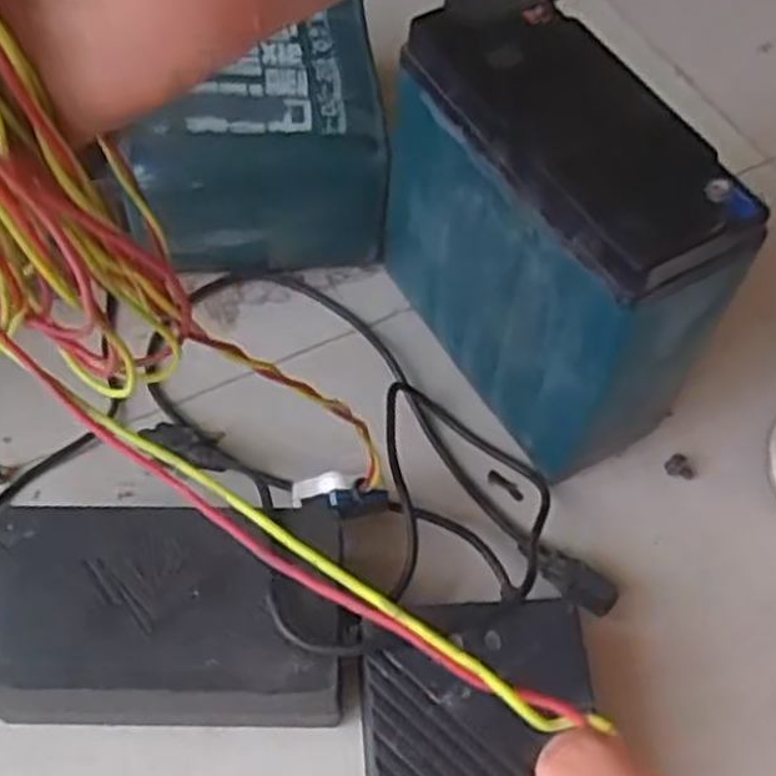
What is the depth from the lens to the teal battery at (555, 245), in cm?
48.1
